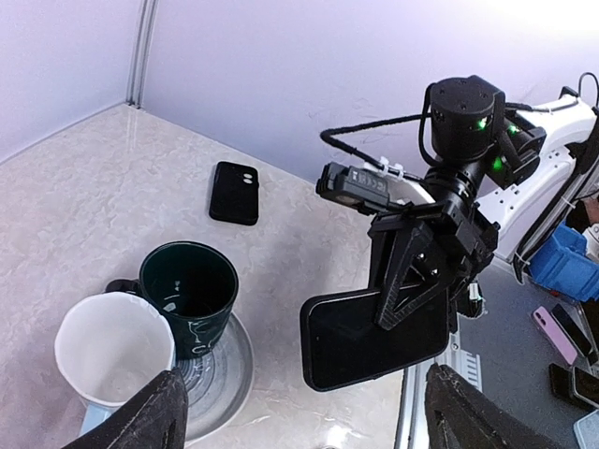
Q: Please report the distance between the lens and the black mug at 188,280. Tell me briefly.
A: 320 mm, roughly.
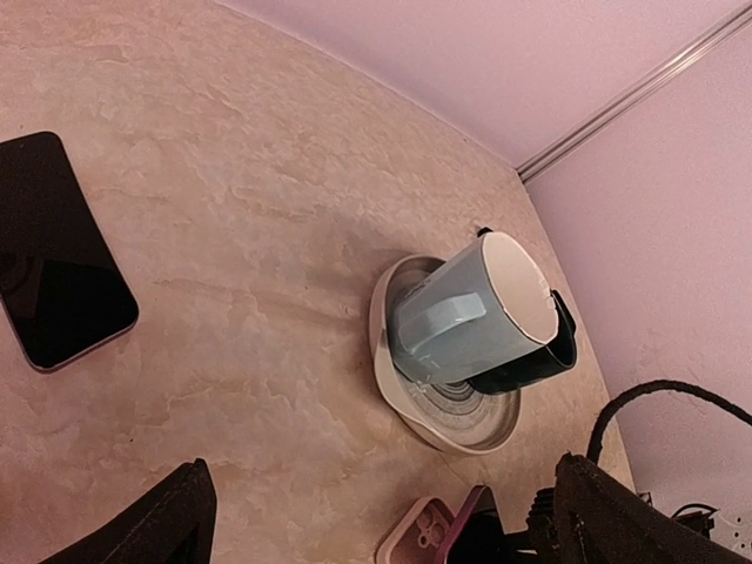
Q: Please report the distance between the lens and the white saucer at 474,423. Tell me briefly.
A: 341 mm, roughly.
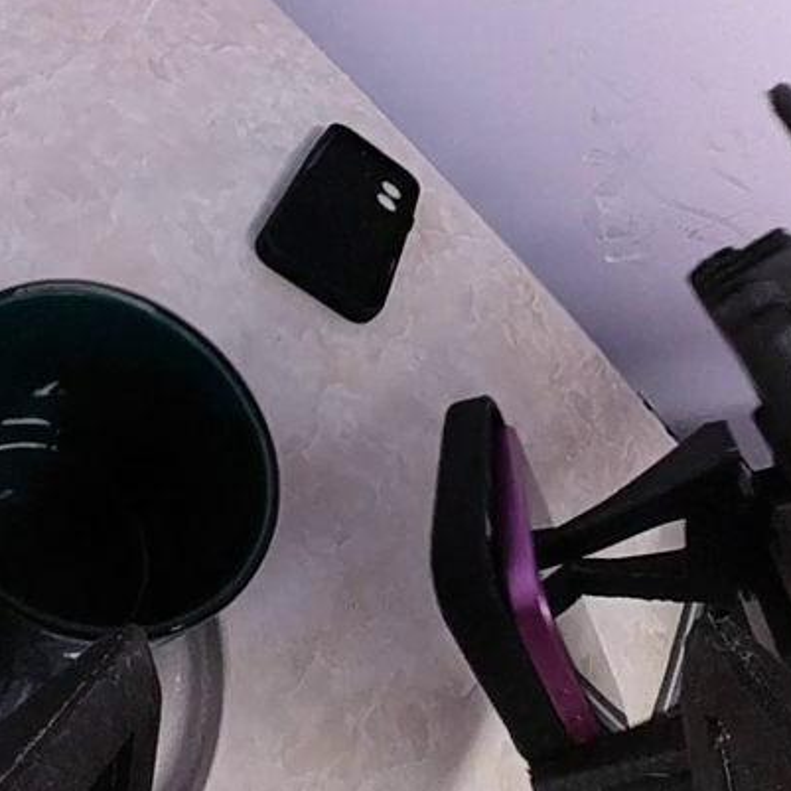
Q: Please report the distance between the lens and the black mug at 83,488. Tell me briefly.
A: 207 mm, roughly.
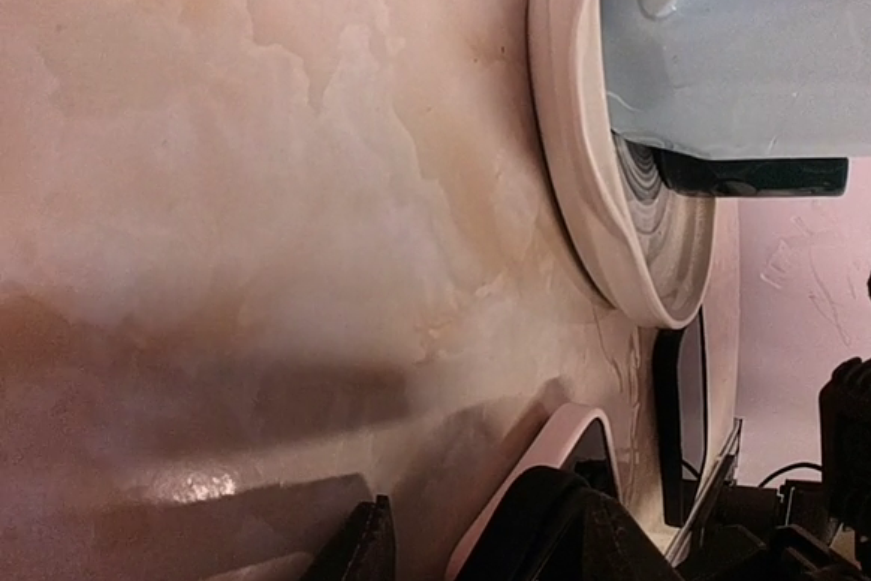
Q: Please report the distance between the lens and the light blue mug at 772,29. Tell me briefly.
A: 106 mm, roughly.
